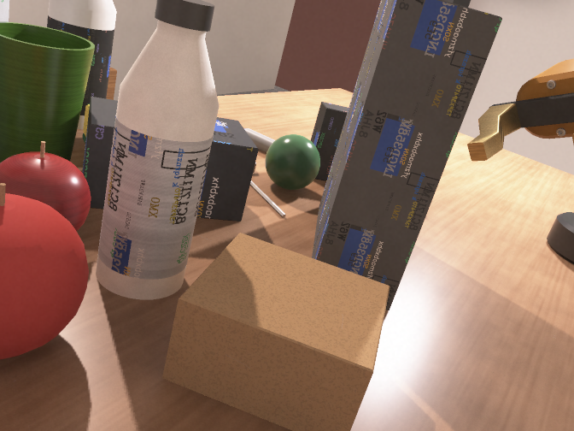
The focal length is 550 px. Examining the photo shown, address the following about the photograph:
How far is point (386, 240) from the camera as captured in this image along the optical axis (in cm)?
37.9

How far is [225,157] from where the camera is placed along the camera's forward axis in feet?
1.45

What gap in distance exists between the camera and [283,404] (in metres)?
0.27

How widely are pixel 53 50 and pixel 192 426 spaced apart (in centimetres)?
27.2

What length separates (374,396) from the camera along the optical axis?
311 mm

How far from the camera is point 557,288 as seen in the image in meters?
0.51

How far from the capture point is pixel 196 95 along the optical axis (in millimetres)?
297

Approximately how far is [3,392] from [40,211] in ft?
0.27

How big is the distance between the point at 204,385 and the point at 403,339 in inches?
6.04

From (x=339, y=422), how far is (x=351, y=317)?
5.1cm

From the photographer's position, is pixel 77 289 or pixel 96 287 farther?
pixel 96 287

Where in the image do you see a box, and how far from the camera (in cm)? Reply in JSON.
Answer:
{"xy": [278, 336], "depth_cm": 25.5}

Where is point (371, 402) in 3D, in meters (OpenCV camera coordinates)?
(0.047, 0.104, 0.306)

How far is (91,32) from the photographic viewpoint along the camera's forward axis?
0.54m

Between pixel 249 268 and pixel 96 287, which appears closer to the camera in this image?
pixel 249 268

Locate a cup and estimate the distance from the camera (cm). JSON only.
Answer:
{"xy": [35, 87], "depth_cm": 39.1}

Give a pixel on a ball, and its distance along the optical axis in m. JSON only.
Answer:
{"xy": [292, 162], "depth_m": 0.536}

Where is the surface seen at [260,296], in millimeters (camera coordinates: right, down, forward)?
(-14, 41, 281)

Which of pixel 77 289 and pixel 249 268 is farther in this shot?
pixel 249 268

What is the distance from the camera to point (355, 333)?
27.2 cm
